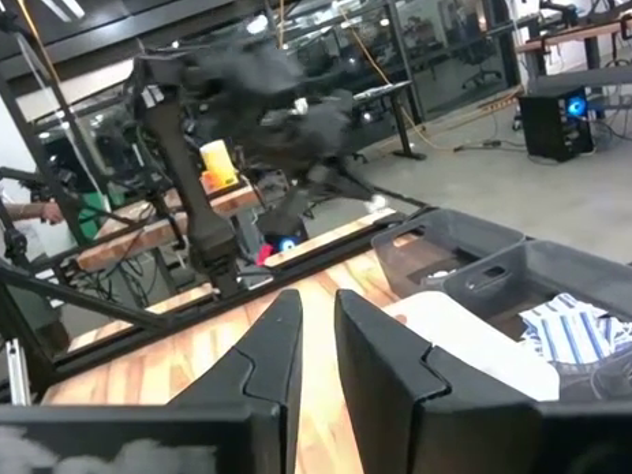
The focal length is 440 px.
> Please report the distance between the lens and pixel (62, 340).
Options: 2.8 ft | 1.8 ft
2.8 ft
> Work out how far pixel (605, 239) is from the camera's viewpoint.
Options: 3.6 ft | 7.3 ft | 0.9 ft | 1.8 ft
7.3 ft
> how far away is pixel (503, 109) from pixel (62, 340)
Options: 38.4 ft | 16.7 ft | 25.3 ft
16.7 ft
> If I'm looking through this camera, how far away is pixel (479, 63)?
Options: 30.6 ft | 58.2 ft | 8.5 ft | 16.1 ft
16.1 ft
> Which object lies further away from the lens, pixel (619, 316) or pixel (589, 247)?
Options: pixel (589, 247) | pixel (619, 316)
pixel (589, 247)
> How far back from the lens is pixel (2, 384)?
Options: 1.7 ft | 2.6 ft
2.6 ft
